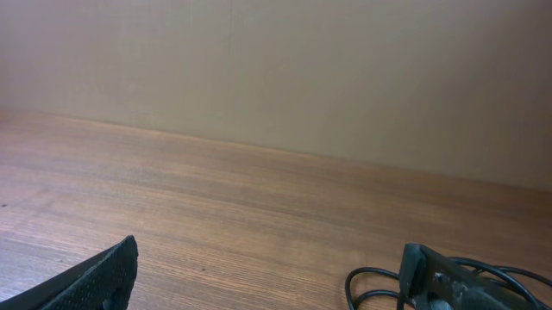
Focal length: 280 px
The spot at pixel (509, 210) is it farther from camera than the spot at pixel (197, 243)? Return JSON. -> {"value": true}
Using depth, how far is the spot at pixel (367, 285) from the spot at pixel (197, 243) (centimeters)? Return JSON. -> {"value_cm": 21.0}
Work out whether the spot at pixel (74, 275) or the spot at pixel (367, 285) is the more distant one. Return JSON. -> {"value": "spot at pixel (367, 285)"}
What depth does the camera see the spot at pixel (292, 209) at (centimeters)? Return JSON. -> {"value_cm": 43.6}
